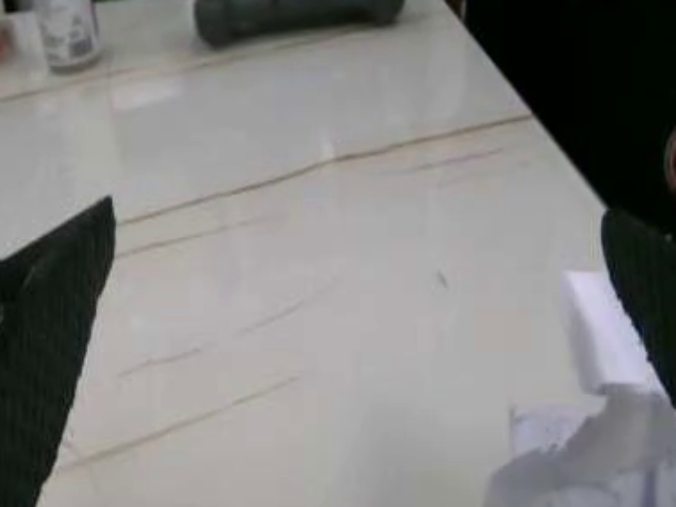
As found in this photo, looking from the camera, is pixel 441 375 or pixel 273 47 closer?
pixel 441 375

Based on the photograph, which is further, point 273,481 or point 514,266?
point 514,266

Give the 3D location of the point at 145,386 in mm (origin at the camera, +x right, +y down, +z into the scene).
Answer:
(-92, 47, 273)

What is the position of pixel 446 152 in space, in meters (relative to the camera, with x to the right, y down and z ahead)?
(0.076, -0.054, 0.409)

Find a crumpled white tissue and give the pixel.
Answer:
(607, 497)

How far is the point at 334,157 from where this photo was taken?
0.412m

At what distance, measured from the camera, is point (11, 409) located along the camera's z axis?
0.079m

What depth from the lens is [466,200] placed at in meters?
0.367

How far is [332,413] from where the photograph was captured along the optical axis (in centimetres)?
26.0

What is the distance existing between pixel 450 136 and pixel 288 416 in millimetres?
229

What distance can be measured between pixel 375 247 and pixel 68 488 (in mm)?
185

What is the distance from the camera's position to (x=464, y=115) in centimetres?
44.5

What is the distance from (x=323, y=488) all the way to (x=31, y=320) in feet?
0.552

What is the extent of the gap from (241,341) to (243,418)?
4.0 centimetres

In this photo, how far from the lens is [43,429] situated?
0.088 m

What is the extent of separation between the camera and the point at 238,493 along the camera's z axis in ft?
0.770

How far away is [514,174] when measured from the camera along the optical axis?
1.265ft

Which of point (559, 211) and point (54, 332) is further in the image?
point (559, 211)
